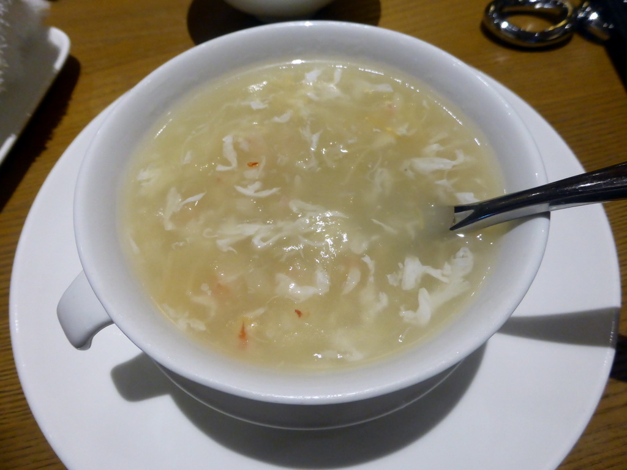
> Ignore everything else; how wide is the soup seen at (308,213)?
Something like 10.4 cm.
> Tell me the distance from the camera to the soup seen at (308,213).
The camera is 16.1 cm from the soup seen at (308,213).
